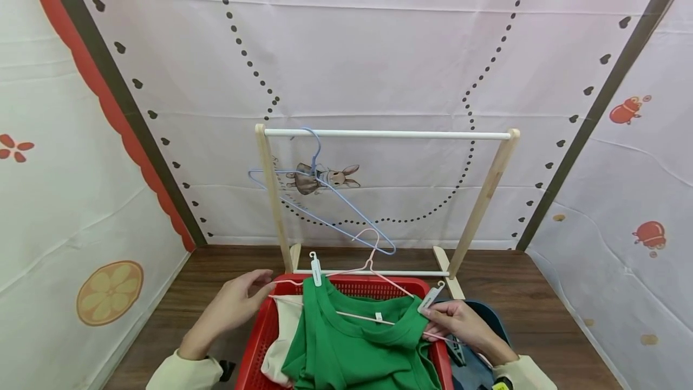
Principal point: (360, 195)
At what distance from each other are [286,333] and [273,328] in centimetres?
3.4

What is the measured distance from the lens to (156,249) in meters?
0.619

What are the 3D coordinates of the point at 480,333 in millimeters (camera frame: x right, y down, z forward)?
(198, 253, 436)

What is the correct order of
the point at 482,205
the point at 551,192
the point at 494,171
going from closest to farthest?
1. the point at 494,171
2. the point at 482,205
3. the point at 551,192

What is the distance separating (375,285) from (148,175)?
57.4 centimetres

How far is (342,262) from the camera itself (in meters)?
0.816

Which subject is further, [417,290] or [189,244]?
[189,244]

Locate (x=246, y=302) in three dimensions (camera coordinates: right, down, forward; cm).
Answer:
(-17.8, 18.5, 41.2)

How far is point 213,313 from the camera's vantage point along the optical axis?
1.282ft

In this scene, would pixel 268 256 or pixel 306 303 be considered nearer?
pixel 306 303

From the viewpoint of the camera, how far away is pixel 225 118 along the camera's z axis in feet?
1.737

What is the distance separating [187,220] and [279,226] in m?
0.340

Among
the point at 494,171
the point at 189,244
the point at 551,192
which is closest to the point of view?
the point at 494,171

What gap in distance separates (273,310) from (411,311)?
27.2cm

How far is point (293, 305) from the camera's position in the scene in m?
0.530

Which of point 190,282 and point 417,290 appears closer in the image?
point 417,290

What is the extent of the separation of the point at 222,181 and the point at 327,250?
35.4 cm

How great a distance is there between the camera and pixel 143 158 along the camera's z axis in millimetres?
572

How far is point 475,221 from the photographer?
1.861ft

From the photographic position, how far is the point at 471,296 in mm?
656

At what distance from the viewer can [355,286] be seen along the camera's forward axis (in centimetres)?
58.4

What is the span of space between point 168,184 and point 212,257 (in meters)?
0.263

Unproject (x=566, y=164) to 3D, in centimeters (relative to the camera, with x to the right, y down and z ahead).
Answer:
(47.9, -7.9, 61.3)
